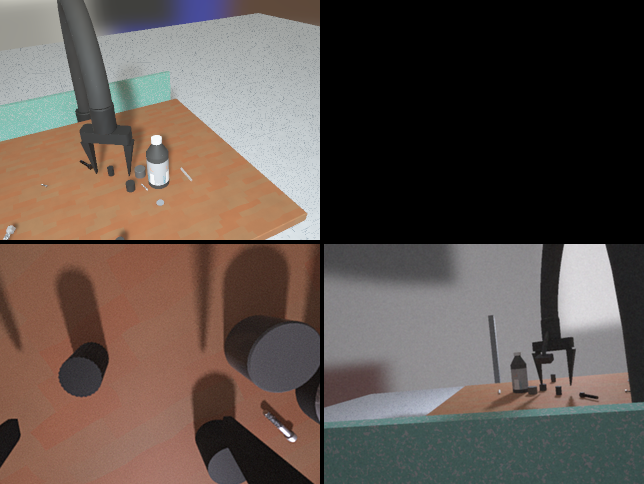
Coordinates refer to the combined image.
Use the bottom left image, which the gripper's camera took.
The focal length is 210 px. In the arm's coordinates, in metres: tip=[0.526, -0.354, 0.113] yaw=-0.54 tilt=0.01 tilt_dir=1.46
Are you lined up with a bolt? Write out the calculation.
Bolt: pixel (280, 426)
Where the gripper would land: (123, 399)
Offset right in the picture ≈ 0.100 m
Offset up in the picture ≈ -0.018 m
Picture right, in the arm's axes = (cos(yaw), sin(yaw)) = (cos(-0.54), sin(-0.54)) = (0.858, -0.514)
Picture up, in the arm's axes = (-sin(yaw), cos(yaw)) = (0.514, 0.858)
Move = offset right × picture right + offset up × picture up = 0.100 × (0.858, -0.514) + (-0.018) × (0.514, 0.858) = (0.077, -0.067) m
Target = tip + move = (0.526, -0.354) + (0.077, -0.067) = (0.603, -0.421) m
Distance to move = √(0.077² + (-0.067)²) = 0.102 m
Lined up (within 0.02 m)? 0.102 ≥ 0.02, so no
